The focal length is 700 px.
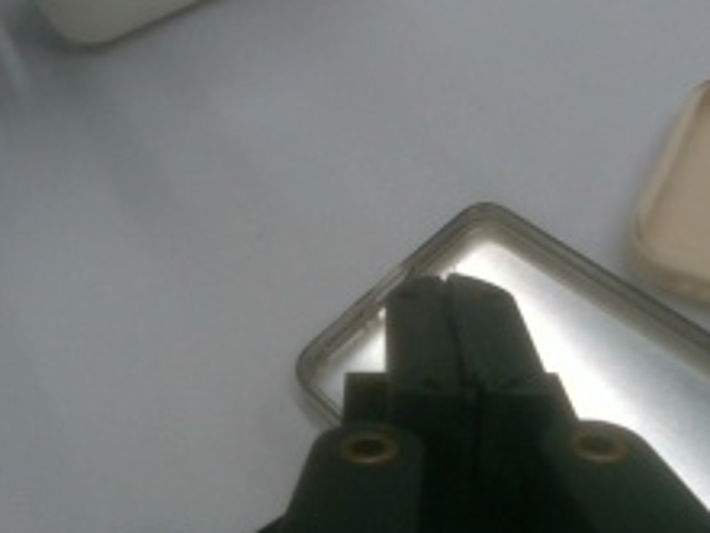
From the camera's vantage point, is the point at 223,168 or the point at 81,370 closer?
the point at 81,370

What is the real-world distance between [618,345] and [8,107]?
246mm

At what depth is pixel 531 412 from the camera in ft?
0.242

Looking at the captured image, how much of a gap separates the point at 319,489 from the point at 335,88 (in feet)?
0.706

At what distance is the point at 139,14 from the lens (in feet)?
0.953

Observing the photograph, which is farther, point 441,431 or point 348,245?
point 348,245

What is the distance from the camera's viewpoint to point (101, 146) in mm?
261

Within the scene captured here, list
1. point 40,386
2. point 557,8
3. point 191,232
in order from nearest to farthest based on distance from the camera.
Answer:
point 40,386, point 191,232, point 557,8

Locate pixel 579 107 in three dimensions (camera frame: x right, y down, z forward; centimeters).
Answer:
(7.6, -5.4, 23.4)

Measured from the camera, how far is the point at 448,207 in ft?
0.715

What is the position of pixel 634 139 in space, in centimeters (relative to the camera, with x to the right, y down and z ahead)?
(9.0, -4.1, 22.2)

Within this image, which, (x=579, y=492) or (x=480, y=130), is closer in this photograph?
(x=579, y=492)

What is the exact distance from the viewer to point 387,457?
67mm

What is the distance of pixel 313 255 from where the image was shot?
216mm

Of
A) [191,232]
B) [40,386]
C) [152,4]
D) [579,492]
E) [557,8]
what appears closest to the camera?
[579,492]

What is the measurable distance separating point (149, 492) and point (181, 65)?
0.173 metres

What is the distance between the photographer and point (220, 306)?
21.0 centimetres

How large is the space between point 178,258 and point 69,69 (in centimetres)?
12.1

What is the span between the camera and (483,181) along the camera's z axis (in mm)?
222

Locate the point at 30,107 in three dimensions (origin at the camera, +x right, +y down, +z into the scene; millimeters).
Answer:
(-128, -63, 281)

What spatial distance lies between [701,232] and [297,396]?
0.405ft

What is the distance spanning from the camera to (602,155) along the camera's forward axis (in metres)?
0.220
